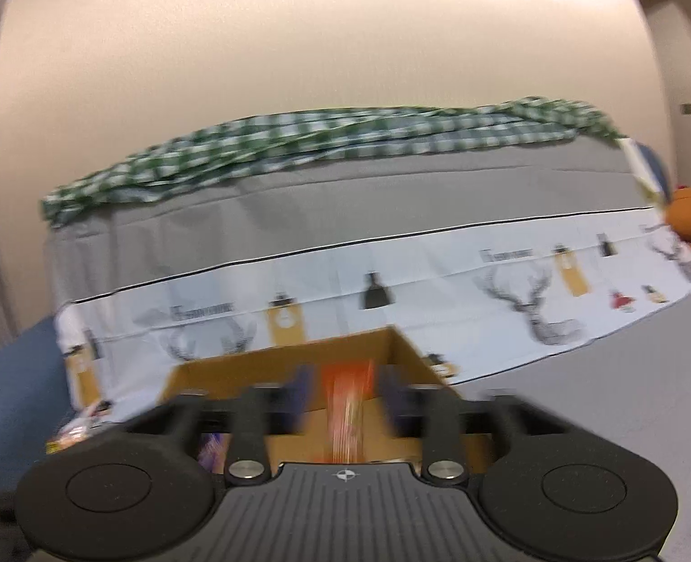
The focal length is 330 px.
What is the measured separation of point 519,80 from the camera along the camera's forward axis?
809mm

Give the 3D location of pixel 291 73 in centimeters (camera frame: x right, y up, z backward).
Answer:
(-13.6, 51.9, -72.4)

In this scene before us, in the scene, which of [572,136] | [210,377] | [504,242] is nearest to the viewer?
[210,377]

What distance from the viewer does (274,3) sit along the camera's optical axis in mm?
661

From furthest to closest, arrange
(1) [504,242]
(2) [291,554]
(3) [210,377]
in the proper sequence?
(1) [504,242] > (3) [210,377] > (2) [291,554]

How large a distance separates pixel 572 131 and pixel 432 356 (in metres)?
0.765

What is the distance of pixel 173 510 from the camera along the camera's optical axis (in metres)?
0.038

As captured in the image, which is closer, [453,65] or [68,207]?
[68,207]

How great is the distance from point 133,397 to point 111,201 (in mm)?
383

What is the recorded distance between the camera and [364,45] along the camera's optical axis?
0.731 meters

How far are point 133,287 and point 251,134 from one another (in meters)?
0.384

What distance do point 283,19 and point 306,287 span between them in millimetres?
708

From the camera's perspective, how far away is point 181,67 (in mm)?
665

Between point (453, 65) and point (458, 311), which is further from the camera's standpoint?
point (453, 65)

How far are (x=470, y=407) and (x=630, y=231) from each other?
3.210 ft

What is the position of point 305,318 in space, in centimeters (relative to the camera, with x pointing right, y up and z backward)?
(-7.2, -6.6, -59.4)

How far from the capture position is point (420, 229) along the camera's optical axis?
2.089ft

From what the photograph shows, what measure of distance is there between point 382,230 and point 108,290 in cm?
55.9

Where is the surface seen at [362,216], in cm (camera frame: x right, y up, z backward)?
(3.3, 12.2, -62.7)

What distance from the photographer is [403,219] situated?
63.6 centimetres

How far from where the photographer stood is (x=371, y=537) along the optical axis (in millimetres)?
37

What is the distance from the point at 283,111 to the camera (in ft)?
2.448
